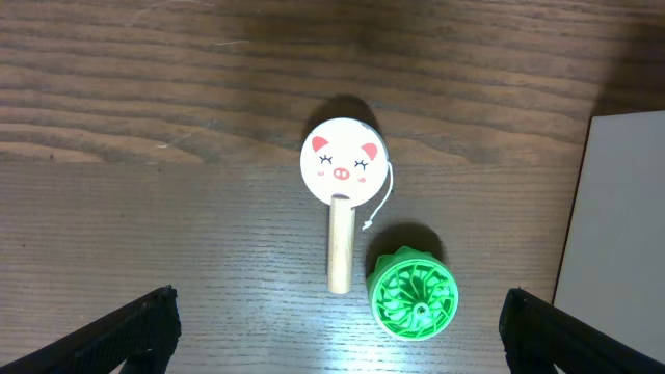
In this image, the depth of the surface at (372, 69) is roughly 19.9 cm.
The estimated depth of the surface at (113, 114) from the camera is 19.9 cm.
Along the camera's viewing axis, the surface at (261, 81) is 19.9 cm out.
